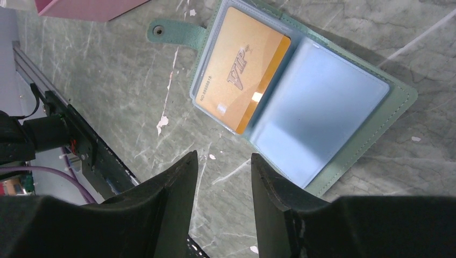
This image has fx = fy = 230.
Q: From the camera's perspective, is 'to the left of the green strap at (171, 31)' a wrong description of where the orange-yellow credit card at (250, 47) is?
A: Yes.
Q: Trimming one side off the image so that the part of the card holder at (331, 101) is cut out, which side goes, the left or right?
A: Right.
Q: From the camera's viewpoint, on which side of the orange-yellow credit card at (250, 47) is the green strap at (171, 31) not located: right or left?
A: Right.
Q: Between the card holder at (331, 101) and the image centre, which has the smaller pixel x-coordinate, the centre or the object?
A: The centre.
